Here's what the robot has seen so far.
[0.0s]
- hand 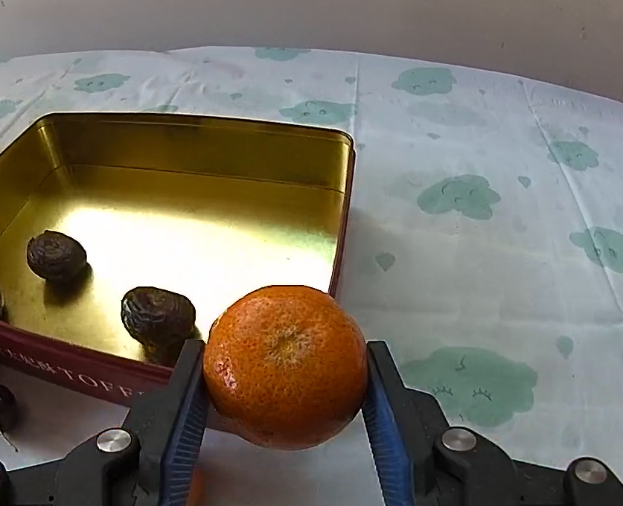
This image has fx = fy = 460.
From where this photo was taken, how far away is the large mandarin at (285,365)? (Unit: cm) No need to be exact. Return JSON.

{"answer_cm": 10}

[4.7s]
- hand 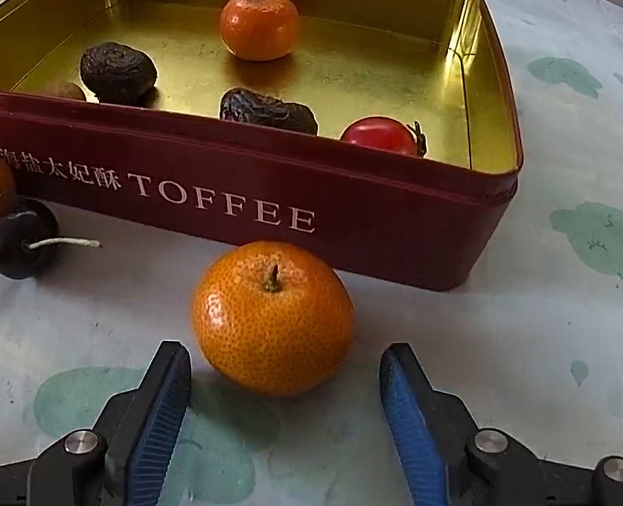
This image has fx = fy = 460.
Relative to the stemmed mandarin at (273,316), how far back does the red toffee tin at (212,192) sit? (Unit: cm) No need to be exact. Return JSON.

{"answer_cm": 3}

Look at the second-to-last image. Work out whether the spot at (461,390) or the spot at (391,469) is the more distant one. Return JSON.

{"answer": "spot at (461,390)"}

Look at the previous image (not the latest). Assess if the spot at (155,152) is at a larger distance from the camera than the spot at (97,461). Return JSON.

{"answer": true}

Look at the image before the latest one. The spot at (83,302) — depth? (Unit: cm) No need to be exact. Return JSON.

{"answer_cm": 24}

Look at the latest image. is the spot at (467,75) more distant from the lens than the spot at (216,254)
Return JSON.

{"answer": true}

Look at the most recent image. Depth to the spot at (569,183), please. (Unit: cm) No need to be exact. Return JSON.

{"answer_cm": 19}

